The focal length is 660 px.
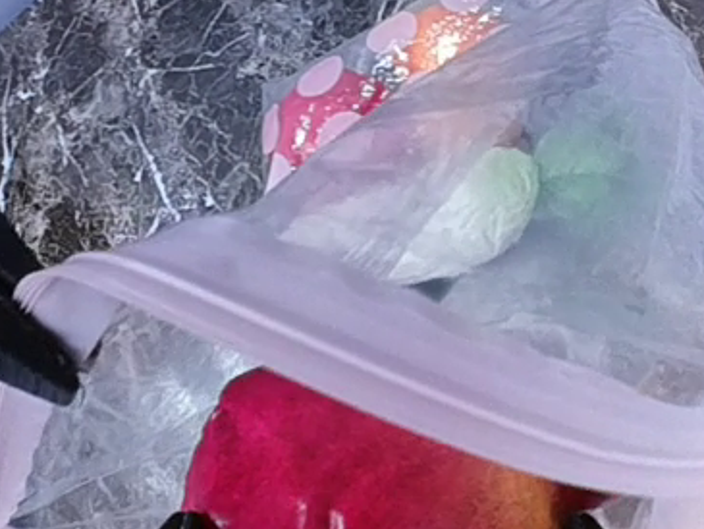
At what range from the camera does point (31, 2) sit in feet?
1.964

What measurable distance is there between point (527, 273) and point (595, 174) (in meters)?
0.060

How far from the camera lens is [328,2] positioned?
425mm

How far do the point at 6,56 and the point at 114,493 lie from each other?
1.480 feet

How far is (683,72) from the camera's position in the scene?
310mm

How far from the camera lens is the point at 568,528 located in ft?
0.294

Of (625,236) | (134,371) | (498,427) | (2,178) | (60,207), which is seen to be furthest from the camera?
(2,178)

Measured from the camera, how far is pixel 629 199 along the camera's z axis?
280mm

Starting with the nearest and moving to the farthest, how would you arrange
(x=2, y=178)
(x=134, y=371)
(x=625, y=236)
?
1. (x=625, y=236)
2. (x=134, y=371)
3. (x=2, y=178)

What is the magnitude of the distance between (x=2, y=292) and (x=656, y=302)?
0.828ft

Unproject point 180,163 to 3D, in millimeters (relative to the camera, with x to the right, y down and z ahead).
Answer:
(-117, -67, 434)

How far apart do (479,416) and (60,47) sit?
0.588 meters

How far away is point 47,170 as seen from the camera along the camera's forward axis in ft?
1.620

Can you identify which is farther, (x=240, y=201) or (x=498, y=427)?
(x=240, y=201)

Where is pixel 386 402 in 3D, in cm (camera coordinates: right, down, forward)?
(0.4, 1.6, 7.5)

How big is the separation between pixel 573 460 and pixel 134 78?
484 mm

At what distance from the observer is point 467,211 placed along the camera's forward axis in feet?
0.882

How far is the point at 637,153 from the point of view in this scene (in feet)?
0.941

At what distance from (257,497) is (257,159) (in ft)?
1.106

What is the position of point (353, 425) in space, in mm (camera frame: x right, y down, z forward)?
(0, 22, 90)

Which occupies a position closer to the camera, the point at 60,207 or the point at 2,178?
the point at 60,207

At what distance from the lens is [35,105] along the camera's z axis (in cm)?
53.0

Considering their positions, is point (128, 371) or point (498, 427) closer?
point (498, 427)
